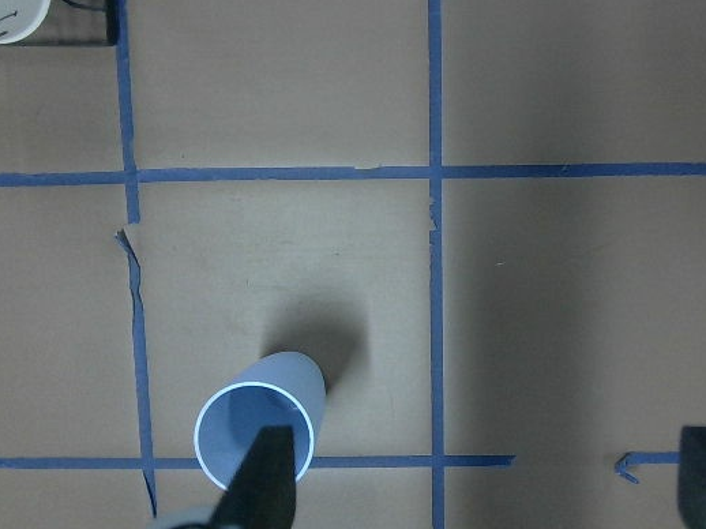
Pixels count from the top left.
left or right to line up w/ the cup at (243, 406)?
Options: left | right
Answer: left
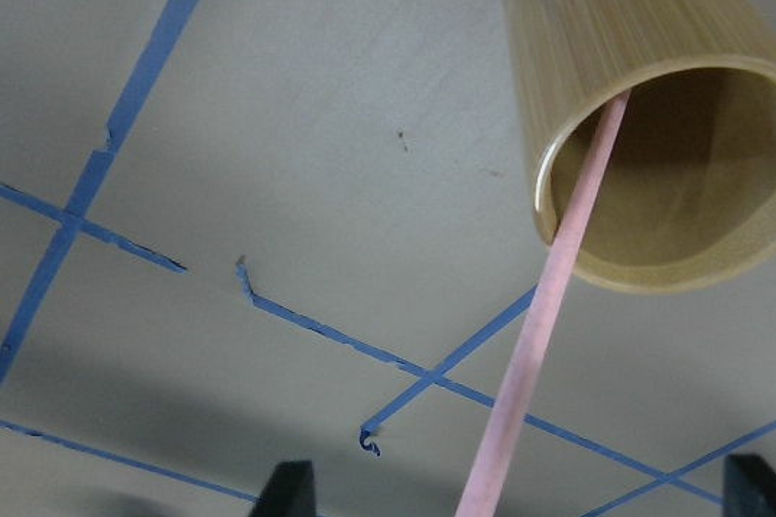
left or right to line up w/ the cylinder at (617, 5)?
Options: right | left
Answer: right
